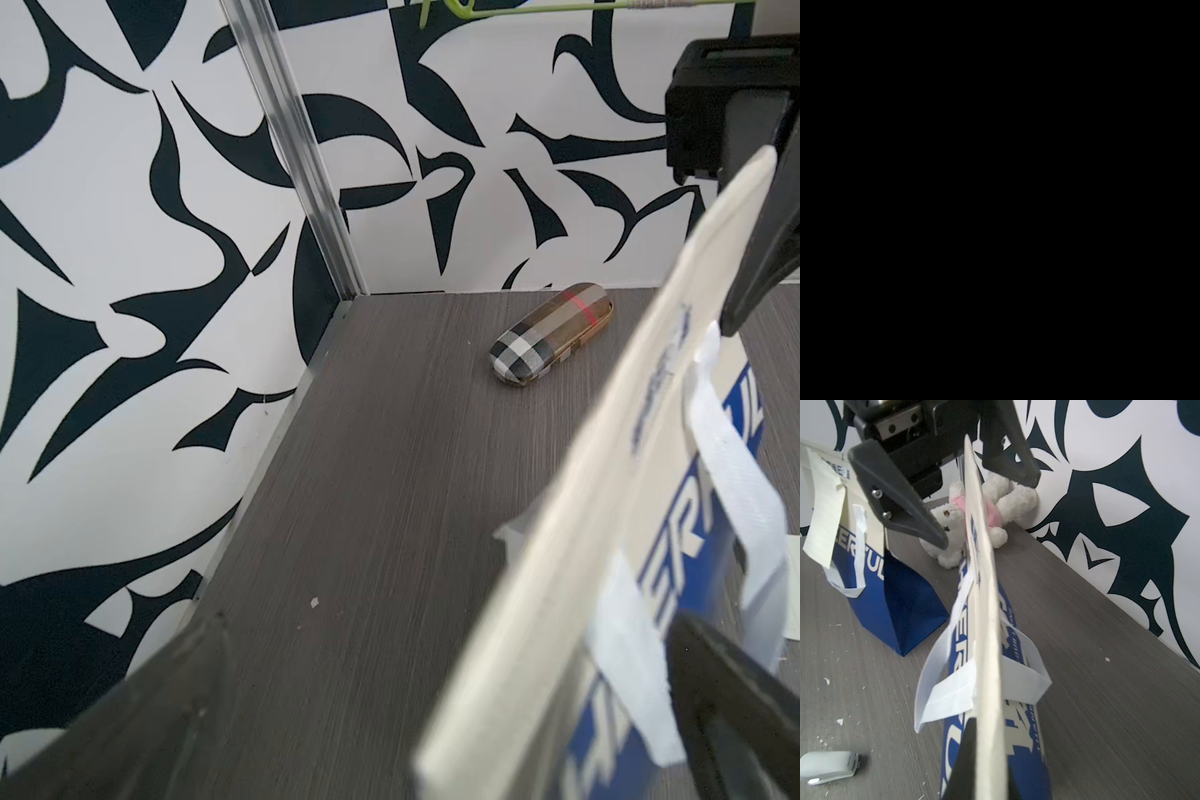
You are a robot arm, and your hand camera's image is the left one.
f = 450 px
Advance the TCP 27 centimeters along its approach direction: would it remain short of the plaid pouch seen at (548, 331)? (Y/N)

Y

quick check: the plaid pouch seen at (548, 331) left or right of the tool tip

Right

